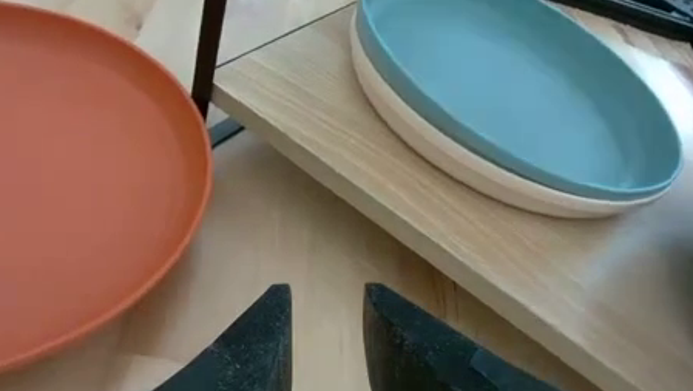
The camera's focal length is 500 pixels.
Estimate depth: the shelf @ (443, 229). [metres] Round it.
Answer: 0.21 metres
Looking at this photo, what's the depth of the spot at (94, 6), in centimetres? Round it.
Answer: 30 centimetres
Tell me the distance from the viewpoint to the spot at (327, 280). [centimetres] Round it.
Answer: 23 centimetres
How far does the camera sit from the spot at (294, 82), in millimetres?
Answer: 247 millimetres
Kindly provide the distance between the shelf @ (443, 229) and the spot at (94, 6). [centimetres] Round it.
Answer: 25 centimetres
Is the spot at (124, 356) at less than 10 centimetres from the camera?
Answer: no
